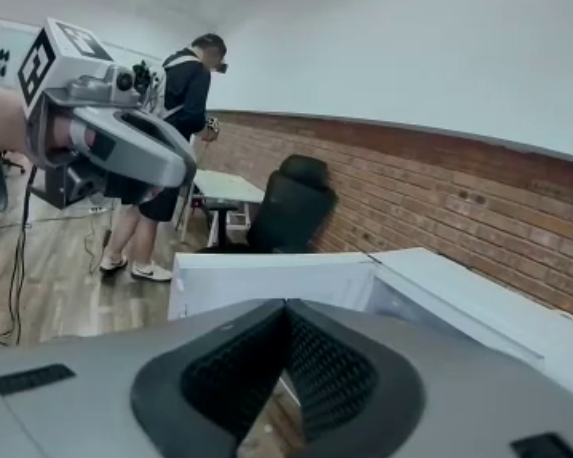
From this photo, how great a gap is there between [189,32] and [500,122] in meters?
4.86

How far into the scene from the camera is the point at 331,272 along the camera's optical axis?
0.41 metres

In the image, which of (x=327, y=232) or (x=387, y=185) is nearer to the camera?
(x=387, y=185)

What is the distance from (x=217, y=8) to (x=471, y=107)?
408.2cm

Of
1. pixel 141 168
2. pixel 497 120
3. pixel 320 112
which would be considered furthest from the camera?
pixel 320 112

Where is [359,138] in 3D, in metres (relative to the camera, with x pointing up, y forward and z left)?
(0.515, 1.276, -0.426)

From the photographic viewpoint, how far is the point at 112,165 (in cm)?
17.7

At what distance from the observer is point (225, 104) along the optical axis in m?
2.56

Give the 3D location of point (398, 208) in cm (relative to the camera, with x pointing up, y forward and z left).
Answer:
(8.9, 110.9, -54.6)

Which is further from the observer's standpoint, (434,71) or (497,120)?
(434,71)

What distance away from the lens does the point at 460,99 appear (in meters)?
0.71

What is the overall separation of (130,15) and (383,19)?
4.34 m

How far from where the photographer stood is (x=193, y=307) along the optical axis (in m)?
0.31

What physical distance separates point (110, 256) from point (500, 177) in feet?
7.47

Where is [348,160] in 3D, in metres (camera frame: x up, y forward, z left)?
(0.399, 1.349, -0.370)

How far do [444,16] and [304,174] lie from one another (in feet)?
3.81

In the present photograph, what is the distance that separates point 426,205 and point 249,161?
1.74 metres

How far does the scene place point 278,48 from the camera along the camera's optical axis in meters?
1.72

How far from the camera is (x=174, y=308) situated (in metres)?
0.31

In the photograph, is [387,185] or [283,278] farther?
[387,185]

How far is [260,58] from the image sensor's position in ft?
6.41

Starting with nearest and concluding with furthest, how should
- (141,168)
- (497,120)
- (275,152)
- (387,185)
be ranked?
(141,168), (497,120), (387,185), (275,152)

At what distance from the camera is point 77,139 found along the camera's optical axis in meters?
0.17
